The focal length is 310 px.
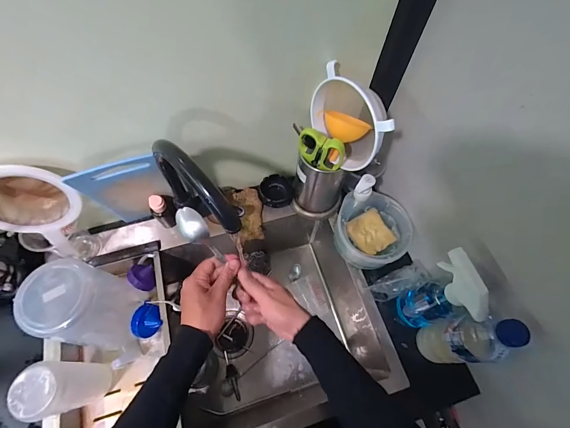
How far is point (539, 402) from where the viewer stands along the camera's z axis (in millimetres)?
471

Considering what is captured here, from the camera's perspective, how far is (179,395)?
379mm

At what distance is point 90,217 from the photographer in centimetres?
63.3

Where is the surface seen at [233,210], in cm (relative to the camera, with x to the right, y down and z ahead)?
(-10.0, -0.6, 59.9)

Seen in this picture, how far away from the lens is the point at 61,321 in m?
0.44

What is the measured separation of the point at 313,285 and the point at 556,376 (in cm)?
45.8

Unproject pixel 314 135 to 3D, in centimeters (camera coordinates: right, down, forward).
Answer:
(4.8, -12.3, 48.6)

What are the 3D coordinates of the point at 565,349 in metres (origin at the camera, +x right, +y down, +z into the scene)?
(0.380, 0.183, 0.415)

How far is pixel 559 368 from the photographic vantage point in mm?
432

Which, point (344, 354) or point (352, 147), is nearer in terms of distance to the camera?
point (344, 354)

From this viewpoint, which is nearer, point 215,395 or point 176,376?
point 176,376

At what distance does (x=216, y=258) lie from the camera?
19.42 inches

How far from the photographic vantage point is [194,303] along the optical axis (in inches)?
17.04

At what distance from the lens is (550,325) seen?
0.43 metres

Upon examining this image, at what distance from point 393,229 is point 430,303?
0.612 feet

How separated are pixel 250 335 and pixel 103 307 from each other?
0.34 m

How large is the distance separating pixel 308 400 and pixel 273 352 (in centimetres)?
14.2

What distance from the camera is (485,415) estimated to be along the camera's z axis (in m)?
0.56

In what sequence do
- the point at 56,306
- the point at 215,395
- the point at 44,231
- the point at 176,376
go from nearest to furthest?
the point at 176,376 → the point at 56,306 → the point at 44,231 → the point at 215,395

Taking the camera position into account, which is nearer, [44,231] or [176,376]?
[176,376]

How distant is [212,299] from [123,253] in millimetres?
287

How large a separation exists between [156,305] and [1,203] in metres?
0.30

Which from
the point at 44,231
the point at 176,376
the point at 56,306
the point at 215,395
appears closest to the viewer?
the point at 176,376
